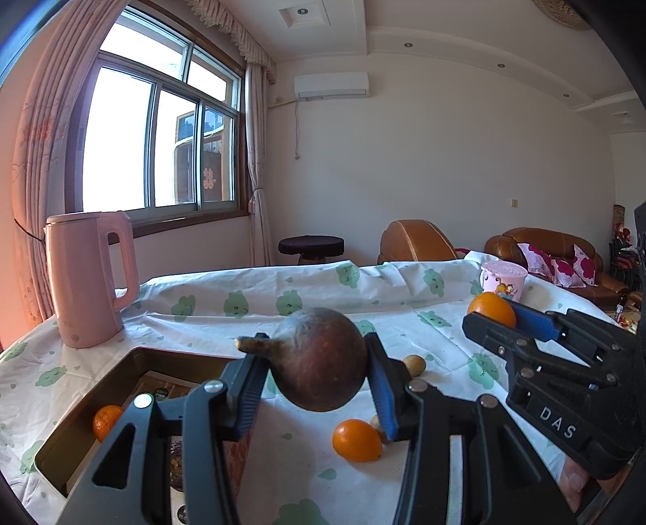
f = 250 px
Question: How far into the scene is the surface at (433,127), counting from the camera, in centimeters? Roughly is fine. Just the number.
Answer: 202

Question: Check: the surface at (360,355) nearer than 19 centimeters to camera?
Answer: Yes

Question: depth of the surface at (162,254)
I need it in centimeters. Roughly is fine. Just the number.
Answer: 126

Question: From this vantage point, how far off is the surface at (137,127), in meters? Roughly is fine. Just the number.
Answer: 0.97

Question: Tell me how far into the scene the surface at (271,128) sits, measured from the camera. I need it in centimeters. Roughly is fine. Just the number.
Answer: 233

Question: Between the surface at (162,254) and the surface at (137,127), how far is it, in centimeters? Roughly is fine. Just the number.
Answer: 82

